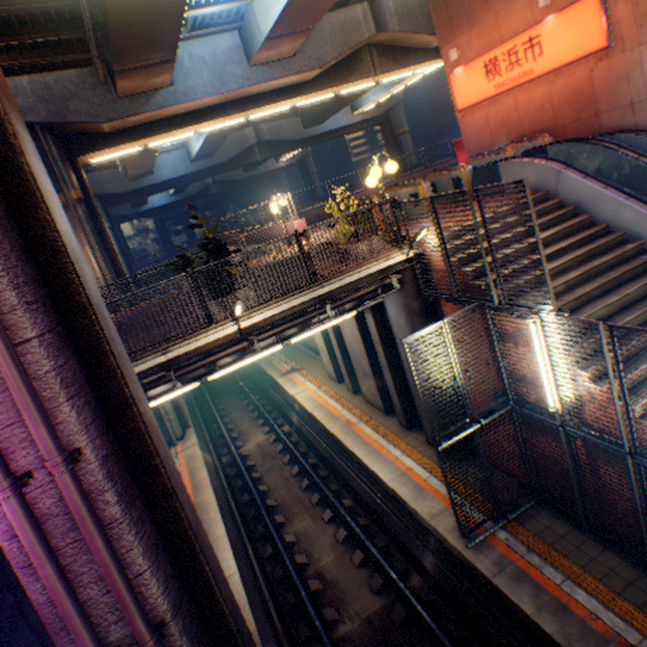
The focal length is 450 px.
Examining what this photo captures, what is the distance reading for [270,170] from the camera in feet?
218

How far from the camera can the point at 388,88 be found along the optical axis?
36.4m

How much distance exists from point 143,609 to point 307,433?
1380 cm

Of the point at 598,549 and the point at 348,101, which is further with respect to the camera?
the point at 348,101

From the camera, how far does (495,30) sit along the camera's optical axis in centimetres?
1597

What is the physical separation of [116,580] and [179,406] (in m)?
15.6

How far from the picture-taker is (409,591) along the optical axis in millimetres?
10741

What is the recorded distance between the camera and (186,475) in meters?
16.8

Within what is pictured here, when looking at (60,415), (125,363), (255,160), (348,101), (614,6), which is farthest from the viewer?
(255,160)

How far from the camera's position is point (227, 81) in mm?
17515

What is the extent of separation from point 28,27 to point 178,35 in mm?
4636

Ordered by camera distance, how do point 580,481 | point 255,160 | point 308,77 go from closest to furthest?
point 580,481, point 308,77, point 255,160

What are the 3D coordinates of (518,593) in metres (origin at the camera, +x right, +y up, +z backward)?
(3.63, -5.00, -9.00)

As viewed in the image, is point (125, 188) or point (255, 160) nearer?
point (125, 188)

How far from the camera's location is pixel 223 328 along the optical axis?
9.56 metres

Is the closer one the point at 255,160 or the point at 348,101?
the point at 348,101

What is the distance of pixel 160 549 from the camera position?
6.05 metres

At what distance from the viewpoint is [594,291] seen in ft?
31.1

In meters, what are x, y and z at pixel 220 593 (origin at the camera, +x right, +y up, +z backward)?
(-1.58, -4.04, -7.07)

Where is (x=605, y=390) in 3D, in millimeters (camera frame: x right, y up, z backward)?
(4598, -1051, -7655)

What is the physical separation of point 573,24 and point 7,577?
19148 millimetres

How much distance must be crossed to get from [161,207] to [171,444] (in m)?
51.1

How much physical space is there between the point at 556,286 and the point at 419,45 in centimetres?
1795
